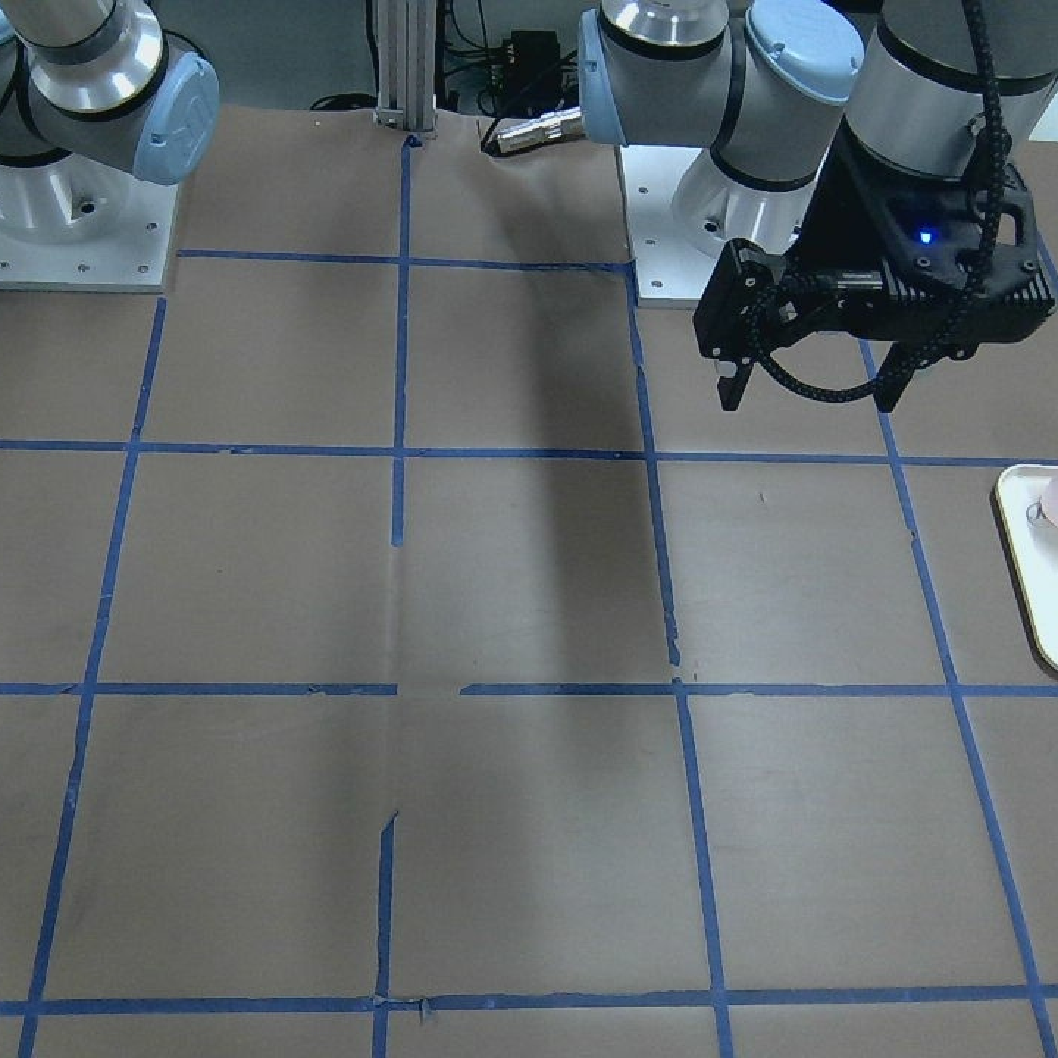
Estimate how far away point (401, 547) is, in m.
0.915
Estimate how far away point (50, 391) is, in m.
0.987
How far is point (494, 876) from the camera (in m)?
0.778
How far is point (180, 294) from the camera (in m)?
1.050
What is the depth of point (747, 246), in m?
0.511
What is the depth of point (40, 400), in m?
0.980
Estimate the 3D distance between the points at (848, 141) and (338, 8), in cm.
221.6
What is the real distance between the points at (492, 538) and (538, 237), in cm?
37.5
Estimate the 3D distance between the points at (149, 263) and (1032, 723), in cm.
93.6
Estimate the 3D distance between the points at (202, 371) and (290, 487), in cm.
16.2
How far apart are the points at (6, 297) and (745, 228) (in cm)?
76.4
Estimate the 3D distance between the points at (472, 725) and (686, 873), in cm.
20.2
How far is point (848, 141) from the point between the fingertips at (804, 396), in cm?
17.1
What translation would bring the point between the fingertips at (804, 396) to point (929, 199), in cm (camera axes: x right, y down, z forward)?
0.2, -6.2, -16.1
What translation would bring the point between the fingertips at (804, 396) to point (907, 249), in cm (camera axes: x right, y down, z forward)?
-1.3, -3.7, -17.5
